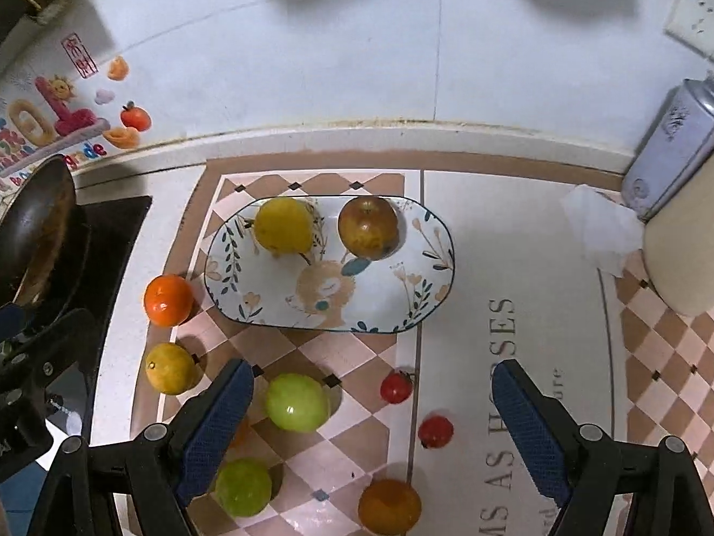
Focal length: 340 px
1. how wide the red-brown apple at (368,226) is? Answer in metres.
Maybe 0.063 metres.
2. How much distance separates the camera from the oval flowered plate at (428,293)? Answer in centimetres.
Approximately 32.9 centimetres.
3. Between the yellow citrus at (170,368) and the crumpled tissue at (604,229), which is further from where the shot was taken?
The crumpled tissue is the more distant one.
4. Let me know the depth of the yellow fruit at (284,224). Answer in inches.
The depth is 12.8 inches.
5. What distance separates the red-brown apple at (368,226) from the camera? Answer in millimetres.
The red-brown apple at (368,226) sits about 314 millimetres away.
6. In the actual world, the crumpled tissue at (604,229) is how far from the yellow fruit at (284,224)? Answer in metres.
I get 0.381 metres.
